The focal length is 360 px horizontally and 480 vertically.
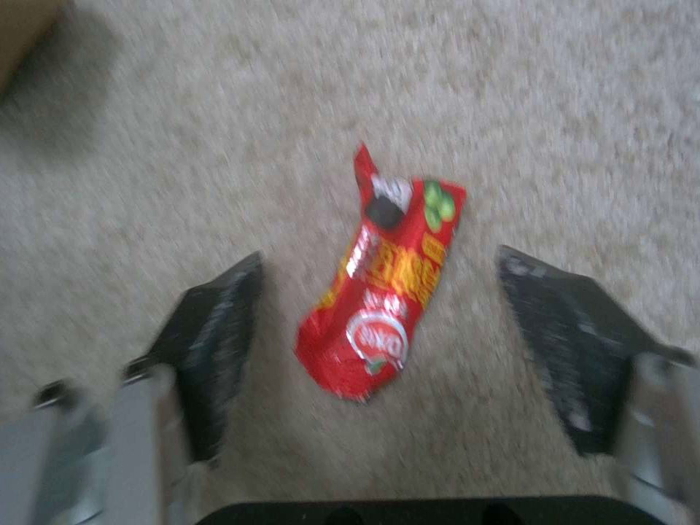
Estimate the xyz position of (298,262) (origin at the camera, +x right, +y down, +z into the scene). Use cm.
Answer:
(-2.0, -0.1, 13.8)

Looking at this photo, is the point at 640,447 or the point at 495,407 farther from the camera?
the point at 495,407

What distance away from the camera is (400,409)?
121 mm

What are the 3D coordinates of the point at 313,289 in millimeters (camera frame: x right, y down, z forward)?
(-14, 7, 134)

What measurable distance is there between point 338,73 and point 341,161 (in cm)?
3.9

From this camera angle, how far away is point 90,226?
142mm

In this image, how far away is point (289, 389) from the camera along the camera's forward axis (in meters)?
0.12

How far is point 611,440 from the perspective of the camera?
0.09m

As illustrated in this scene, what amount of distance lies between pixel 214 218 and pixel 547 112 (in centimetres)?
15.2

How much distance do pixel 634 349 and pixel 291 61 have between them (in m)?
0.16

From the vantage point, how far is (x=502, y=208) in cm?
14.5

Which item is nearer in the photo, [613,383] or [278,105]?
[613,383]

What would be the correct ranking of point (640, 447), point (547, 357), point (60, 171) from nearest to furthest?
1. point (640, 447)
2. point (547, 357)
3. point (60, 171)

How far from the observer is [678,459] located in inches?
2.64

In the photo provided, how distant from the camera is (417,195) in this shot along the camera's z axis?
5.04 inches

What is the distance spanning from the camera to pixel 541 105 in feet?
0.53

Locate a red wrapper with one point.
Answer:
(382, 281)

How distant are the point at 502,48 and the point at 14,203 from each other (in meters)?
0.23
